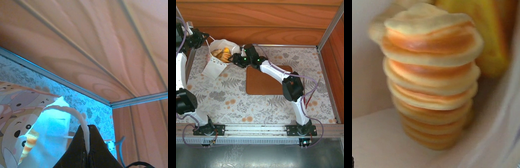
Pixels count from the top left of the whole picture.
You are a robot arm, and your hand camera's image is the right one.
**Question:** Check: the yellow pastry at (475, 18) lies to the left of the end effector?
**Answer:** no

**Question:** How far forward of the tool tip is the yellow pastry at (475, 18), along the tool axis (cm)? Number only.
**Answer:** 4.5

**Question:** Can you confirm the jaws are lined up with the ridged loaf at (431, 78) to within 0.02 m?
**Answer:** no

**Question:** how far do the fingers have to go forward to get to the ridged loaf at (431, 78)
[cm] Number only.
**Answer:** 2.0

